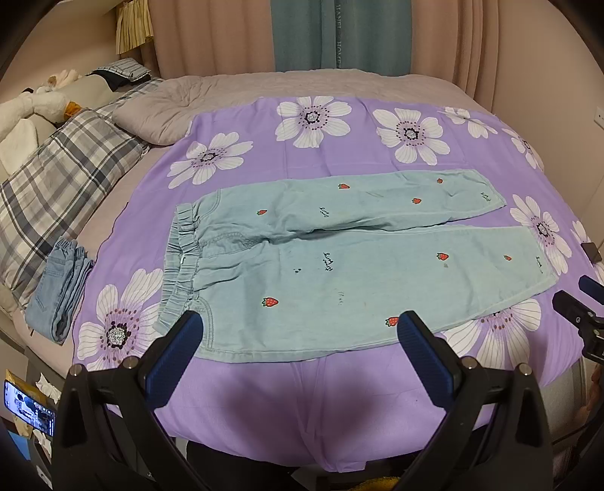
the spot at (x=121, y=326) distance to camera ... 261 mm
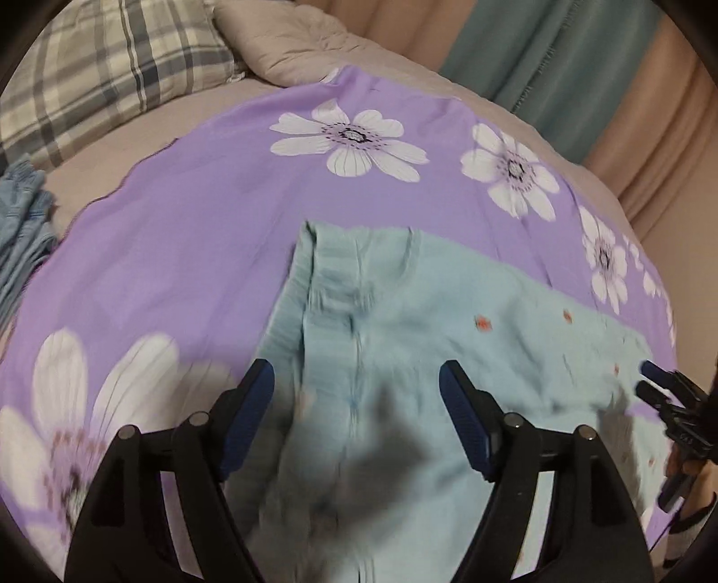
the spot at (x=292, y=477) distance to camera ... 109 mm
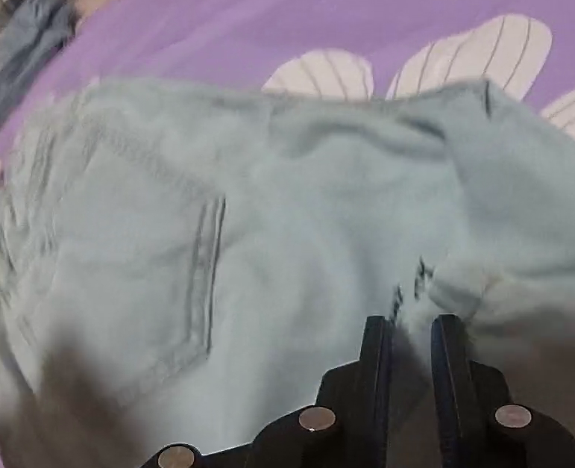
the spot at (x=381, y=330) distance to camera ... 105 mm
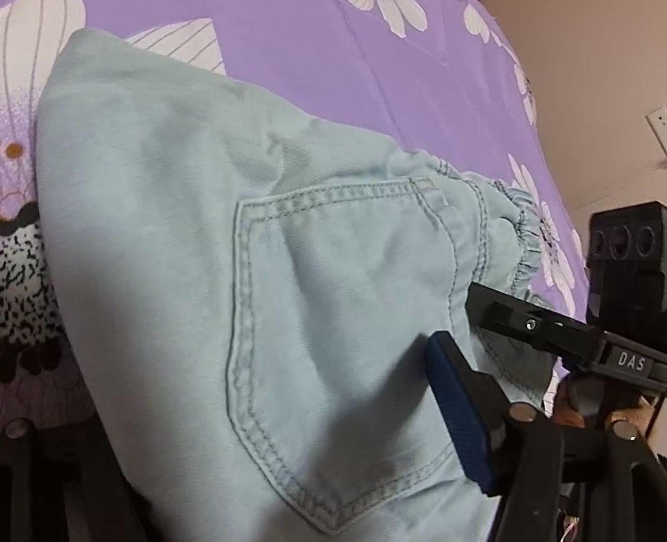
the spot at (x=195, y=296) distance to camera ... 80 mm
